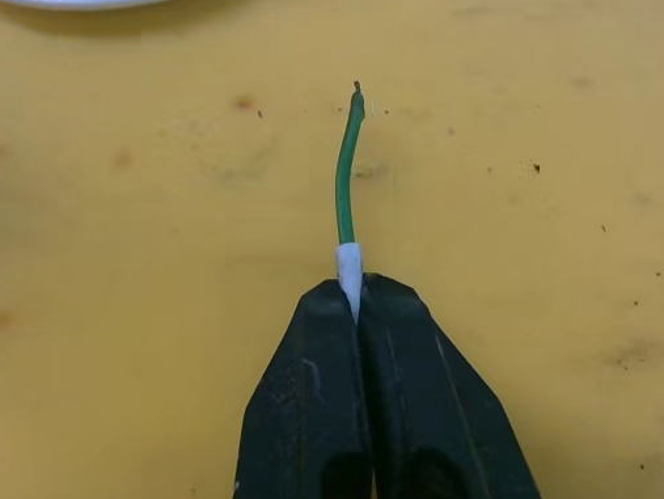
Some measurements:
What's the range from the camera to the green candle at (346, 177) (cm)?
=> Roughly 11.9 centimetres.
depth of the surface at (515, 236)
Give it in cm.
=> Roughly 12.3 centimetres.
does the surface at (232, 106) sit further than 7 centimetres away from the lens
=> Yes.
How much deeper does the surface at (413, 119) sit in the image than the surface at (346, 347) (cm)?
=> Roughly 6.9 centimetres.
Which is further off, the surface at (569, 414) or the surface at (263, 97)?
=> The surface at (263, 97).
What's the spatial distance between the green candle at (346, 177) and the surface at (569, 414) (cm)?
=> Roughly 6.7 centimetres.
